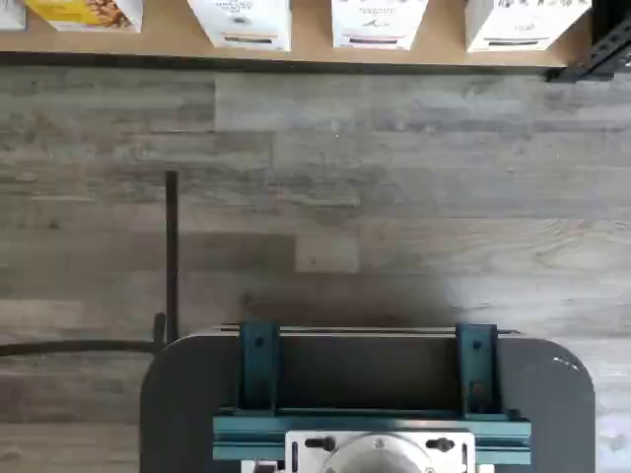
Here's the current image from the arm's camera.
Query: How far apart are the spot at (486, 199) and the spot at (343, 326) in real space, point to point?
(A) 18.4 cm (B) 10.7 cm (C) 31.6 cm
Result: C
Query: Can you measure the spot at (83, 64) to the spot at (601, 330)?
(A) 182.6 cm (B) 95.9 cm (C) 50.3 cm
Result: B
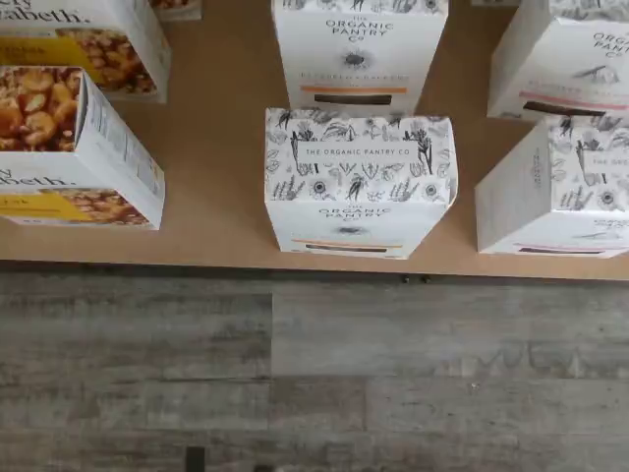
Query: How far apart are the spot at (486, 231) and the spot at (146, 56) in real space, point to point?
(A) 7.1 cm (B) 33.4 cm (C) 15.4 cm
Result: B
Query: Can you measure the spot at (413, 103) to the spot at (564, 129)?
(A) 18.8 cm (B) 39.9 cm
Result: A
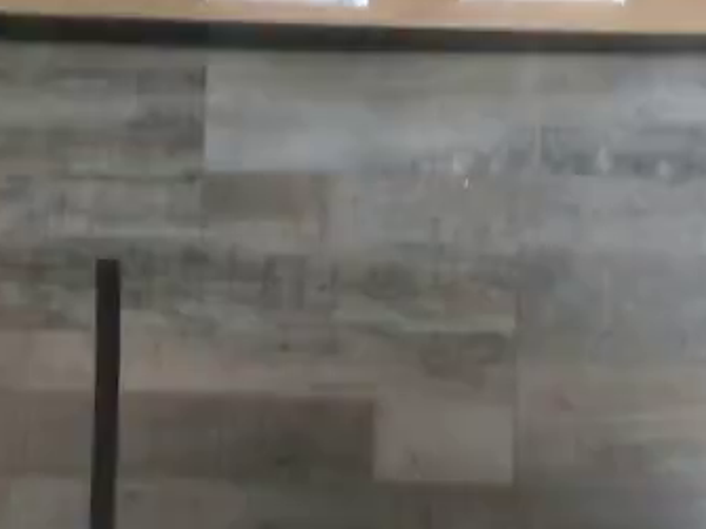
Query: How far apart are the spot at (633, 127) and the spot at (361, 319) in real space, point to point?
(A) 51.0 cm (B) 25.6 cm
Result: B
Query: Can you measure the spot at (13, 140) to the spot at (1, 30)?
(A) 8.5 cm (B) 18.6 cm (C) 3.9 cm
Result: A
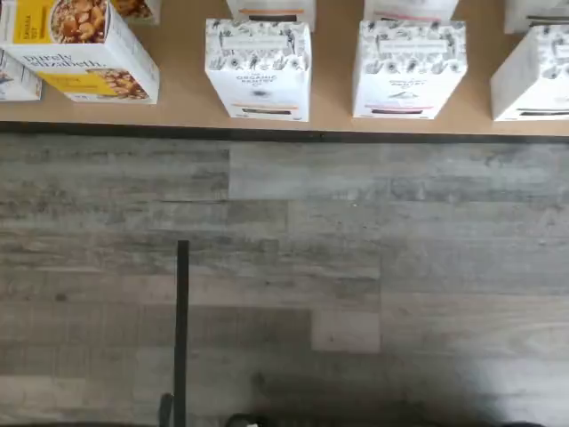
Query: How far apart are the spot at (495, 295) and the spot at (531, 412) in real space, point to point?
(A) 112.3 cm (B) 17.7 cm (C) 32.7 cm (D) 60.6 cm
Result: B
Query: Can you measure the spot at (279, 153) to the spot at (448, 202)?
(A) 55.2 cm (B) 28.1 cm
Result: B
